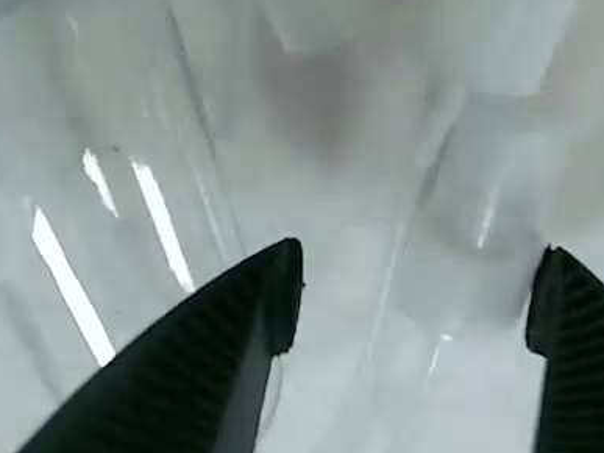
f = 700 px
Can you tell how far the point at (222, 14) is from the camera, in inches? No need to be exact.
The point at (222, 14) sits about 6 inches away.
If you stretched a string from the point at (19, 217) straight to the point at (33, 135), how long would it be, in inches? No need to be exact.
1 inch or so.
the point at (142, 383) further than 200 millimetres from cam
no
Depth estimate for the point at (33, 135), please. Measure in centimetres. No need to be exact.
Depth: 17 centimetres.
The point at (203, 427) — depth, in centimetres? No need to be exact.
Maybe 10 centimetres.
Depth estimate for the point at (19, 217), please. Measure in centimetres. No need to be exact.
I'd estimate 19 centimetres.
